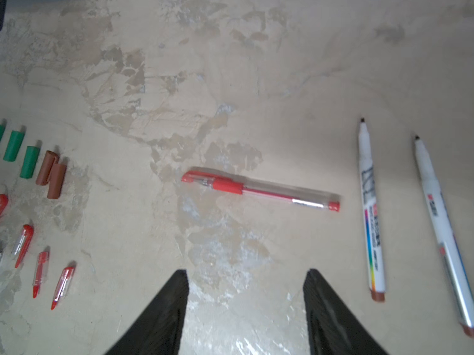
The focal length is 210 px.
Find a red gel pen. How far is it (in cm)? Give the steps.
Pixel: (44, 255)
Edge pixels: (37, 295), (44, 251)
Size in pixels = √((44 - 37)² + (295 - 251)²) = 45 px
Physical size ≈ 5.2 cm
Distance from the camera = focal length · physical size / size in pixels = 210 · 5.2 / 45 = 24.3 cm
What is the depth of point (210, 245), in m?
0.21
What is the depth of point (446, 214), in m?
0.15
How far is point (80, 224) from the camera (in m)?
0.26
